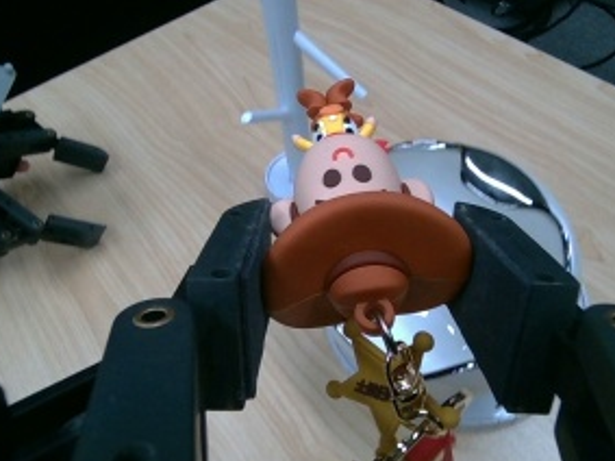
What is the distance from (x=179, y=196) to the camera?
1.288 feet

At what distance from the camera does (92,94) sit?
48.6 centimetres

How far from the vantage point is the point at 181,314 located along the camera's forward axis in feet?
0.234

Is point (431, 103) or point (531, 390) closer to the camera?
point (531, 390)

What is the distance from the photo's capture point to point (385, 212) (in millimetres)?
86

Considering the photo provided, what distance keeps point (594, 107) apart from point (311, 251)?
1.367 ft

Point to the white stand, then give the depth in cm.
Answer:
(283, 29), 26.5 cm

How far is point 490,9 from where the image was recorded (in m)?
1.491

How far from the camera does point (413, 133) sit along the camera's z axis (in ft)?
1.337

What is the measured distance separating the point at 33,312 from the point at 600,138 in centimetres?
46.2

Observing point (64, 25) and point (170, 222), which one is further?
point (64, 25)

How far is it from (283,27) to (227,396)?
0.232 meters

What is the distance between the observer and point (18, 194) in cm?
41.2

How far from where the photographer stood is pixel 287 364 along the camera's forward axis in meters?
0.300

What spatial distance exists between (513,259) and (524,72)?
42.4cm

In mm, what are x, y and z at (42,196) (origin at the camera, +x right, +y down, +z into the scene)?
(-227, -29, 409)

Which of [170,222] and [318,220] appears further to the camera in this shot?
[170,222]

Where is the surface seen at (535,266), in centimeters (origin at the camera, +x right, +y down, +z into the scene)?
(3.9, 0.6, 7.9)
